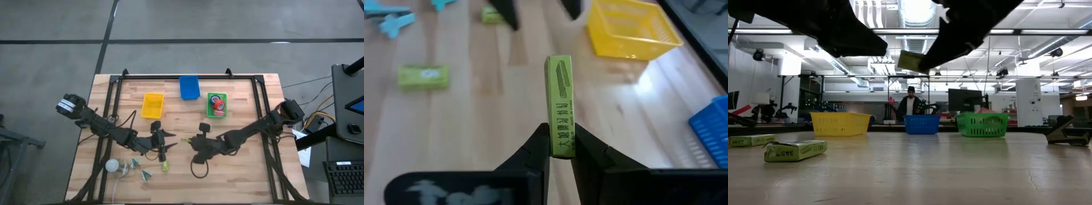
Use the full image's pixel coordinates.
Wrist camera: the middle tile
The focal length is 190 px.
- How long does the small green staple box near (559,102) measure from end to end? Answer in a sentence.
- Tip to tip, the small green staple box near (559,102) measures about 5.1 cm.
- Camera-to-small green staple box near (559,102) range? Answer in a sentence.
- Relative to the camera, the small green staple box near (559,102) sits at a depth of 9.2 cm.
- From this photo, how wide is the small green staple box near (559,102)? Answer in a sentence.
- To grasp the small green staple box near (559,102), the gripper must open about 1.2 cm.
